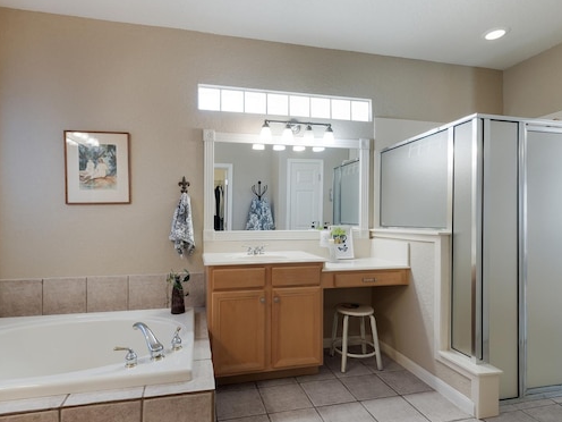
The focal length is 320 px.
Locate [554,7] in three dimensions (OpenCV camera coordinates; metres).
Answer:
(1.96, -1.46, 2.43)

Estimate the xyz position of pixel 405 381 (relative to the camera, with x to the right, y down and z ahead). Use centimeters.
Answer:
(91, 126, 236)

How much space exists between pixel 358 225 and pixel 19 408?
2.66 meters

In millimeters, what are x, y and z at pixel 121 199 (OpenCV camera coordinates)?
(-1272, -94, 2506)

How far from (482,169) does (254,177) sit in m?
1.66

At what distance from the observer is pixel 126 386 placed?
4.54 feet

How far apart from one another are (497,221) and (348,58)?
75.6 inches

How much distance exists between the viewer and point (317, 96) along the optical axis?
119 inches

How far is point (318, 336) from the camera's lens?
2.38m

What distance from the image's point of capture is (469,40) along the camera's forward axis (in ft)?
9.38

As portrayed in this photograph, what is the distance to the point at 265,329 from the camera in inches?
89.4

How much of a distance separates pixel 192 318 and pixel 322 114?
2120mm

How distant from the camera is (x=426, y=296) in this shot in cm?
237

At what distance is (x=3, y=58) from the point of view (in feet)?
7.57

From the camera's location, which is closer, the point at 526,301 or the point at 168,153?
the point at 526,301

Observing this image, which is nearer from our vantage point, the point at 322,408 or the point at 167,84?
the point at 322,408

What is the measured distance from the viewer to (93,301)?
243cm

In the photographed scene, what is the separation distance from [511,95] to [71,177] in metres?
4.19

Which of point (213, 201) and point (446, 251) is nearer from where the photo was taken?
point (446, 251)

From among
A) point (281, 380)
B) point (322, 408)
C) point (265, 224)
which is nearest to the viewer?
point (322, 408)

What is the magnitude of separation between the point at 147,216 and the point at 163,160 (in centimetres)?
47

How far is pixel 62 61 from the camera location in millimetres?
2411

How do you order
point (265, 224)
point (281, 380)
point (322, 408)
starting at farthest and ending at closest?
1. point (265, 224)
2. point (281, 380)
3. point (322, 408)
